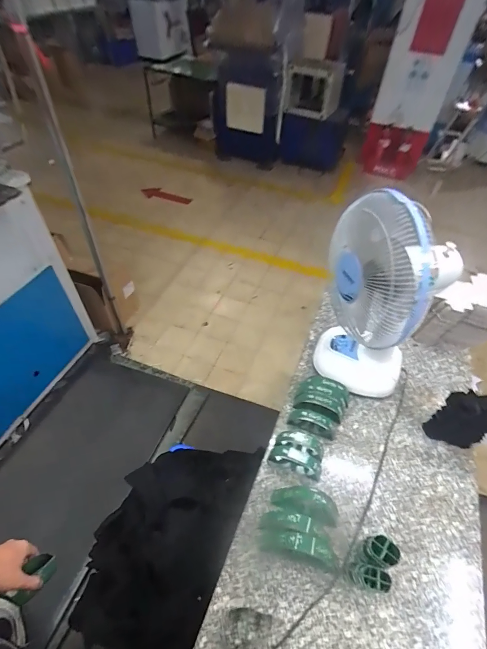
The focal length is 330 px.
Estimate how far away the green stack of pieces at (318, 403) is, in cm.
93.8
